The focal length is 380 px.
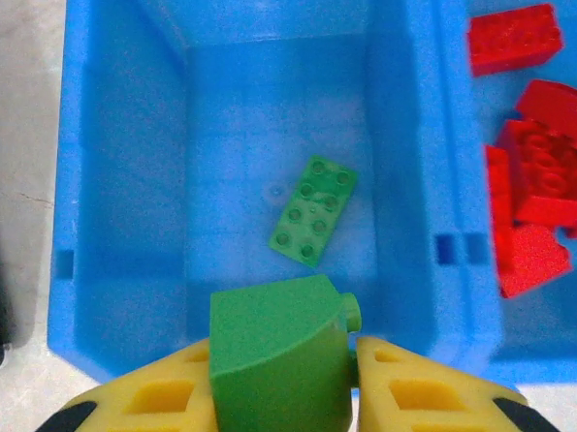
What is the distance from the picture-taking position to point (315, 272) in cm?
24.4

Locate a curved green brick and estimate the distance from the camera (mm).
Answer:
(274,369), 68 mm

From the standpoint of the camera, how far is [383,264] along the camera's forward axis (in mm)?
219

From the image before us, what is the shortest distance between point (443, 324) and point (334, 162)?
0.422 feet

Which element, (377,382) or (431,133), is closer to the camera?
(377,382)

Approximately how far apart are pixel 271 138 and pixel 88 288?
0.494 ft

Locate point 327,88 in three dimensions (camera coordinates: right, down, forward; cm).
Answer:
(2.6, -8.7, 25.9)

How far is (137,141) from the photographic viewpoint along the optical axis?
19.5 cm

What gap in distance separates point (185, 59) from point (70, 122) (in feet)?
0.425

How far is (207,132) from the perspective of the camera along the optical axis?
10.34 inches

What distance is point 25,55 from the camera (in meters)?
0.287

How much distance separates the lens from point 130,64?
191 mm

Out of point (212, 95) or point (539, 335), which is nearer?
point (539, 335)

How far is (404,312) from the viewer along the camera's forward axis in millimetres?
172

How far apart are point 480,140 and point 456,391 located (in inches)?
3.99

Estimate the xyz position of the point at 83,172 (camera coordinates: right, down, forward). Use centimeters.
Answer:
(-8.2, -1.7, 15.2)

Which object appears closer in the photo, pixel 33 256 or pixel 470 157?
pixel 470 157

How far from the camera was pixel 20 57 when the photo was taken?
28.7 centimetres
